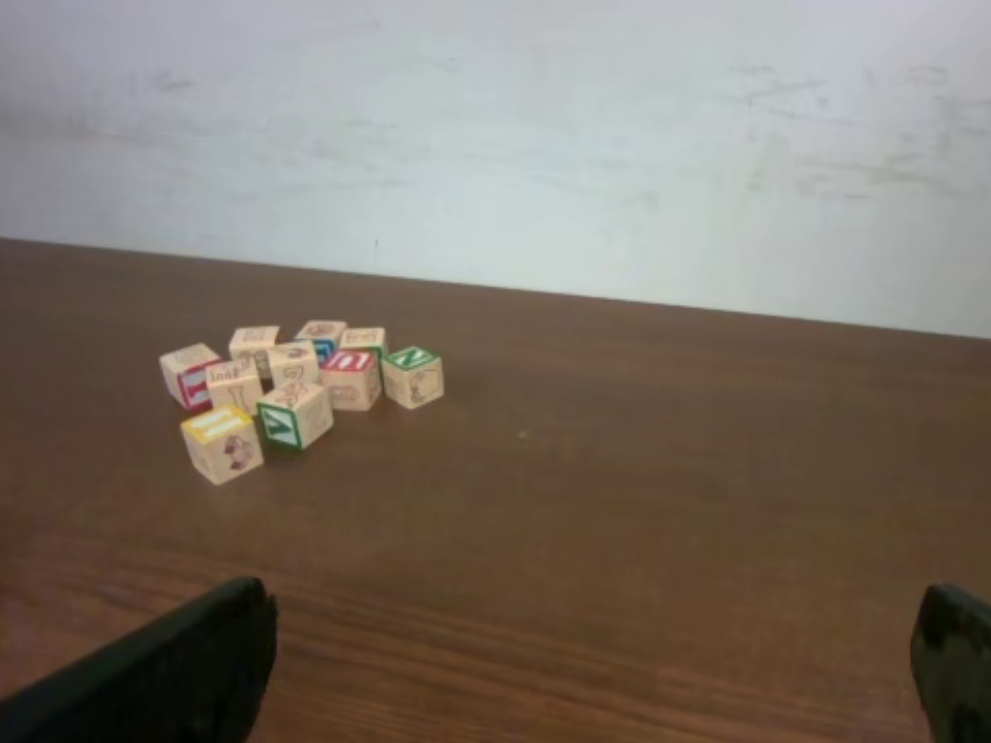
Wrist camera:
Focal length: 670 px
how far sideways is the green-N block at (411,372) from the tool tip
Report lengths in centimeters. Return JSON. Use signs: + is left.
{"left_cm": 12.3}
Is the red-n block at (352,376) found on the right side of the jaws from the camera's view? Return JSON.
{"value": false}
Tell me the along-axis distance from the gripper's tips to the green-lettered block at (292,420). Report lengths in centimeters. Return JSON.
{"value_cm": 28.4}
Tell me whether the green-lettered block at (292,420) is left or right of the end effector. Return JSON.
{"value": "left"}
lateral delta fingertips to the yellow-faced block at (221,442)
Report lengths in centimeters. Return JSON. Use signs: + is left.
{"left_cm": 21.2}
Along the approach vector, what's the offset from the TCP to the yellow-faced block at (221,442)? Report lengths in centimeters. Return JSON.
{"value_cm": 25.5}
